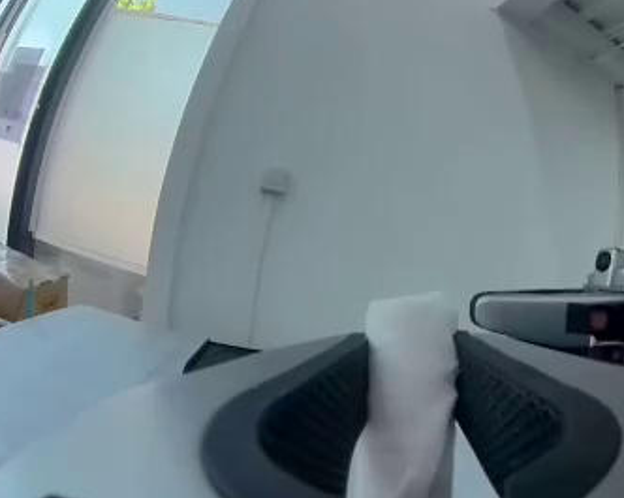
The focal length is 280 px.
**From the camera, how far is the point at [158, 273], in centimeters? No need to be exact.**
It's roughly 99 centimeters from the lens.

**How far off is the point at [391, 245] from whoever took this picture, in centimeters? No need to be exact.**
Maybe 102 centimeters.

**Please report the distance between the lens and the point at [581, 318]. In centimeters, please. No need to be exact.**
13 centimeters or so.

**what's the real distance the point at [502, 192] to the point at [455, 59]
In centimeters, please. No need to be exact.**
~64 centimeters

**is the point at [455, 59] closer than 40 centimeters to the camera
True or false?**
False.

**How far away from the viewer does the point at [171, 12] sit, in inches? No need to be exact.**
48 inches.

